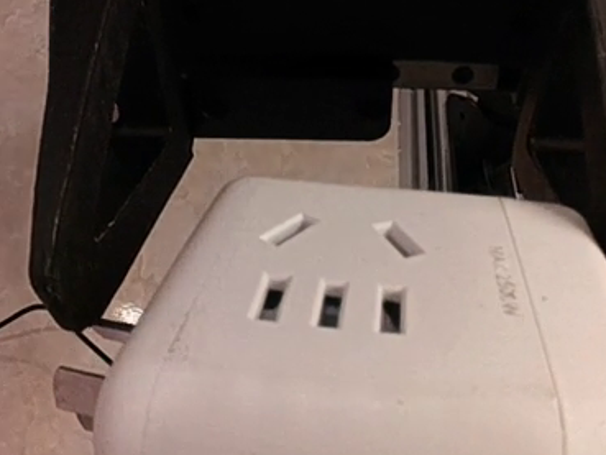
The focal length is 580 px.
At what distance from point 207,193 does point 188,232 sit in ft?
0.157

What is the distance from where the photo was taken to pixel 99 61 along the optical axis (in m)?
0.094

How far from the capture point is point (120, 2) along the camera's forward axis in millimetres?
98

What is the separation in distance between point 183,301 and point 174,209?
44.1cm

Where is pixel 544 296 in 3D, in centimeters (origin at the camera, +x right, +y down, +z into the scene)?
(2.7, 0.8, 6.2)

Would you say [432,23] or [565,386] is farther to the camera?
[432,23]

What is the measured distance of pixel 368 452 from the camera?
45 millimetres

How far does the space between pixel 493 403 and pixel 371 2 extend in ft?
0.316

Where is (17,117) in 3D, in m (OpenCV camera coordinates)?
(-0.280, -0.099, 0.513)

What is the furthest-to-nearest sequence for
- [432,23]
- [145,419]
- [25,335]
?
[25,335] → [432,23] → [145,419]

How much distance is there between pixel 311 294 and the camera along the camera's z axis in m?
0.062

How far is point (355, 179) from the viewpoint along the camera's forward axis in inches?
22.27

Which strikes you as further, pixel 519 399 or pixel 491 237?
pixel 491 237

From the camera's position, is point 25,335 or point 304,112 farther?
point 25,335

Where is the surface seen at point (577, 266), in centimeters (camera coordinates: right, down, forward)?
(3.4, 0.6, 6.7)

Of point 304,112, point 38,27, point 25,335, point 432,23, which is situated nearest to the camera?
point 432,23

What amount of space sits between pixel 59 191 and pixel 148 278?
36.6cm

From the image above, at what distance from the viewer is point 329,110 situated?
0.458 ft

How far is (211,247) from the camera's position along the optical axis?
7.0 centimetres

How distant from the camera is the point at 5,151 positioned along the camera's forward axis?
484mm

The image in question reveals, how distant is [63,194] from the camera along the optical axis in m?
0.088

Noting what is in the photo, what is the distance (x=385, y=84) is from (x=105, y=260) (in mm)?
75

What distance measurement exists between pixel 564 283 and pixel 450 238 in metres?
0.016
